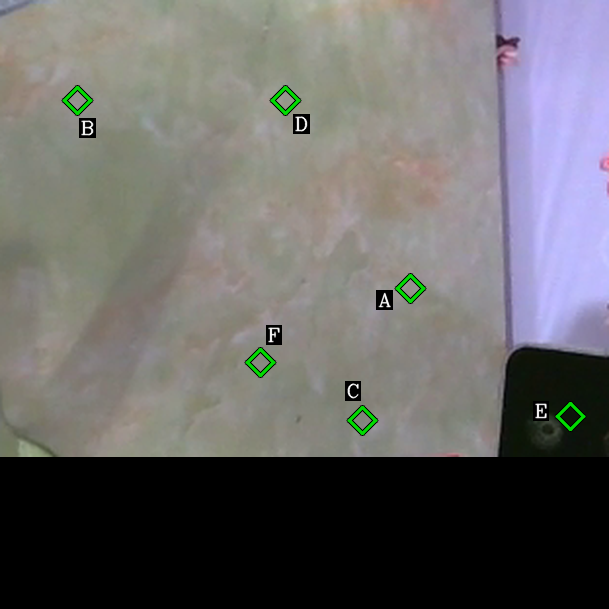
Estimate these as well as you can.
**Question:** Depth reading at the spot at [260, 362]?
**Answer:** Roughly 372 mm.

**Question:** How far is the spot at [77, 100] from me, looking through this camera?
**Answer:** Roughly 279 mm.

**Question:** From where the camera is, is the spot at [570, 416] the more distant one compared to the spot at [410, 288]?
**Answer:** No.

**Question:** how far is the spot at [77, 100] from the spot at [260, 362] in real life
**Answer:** Roughly 159 mm.

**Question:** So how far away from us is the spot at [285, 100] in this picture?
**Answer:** Roughly 401 mm.

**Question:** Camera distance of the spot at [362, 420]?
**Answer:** Roughly 459 mm.

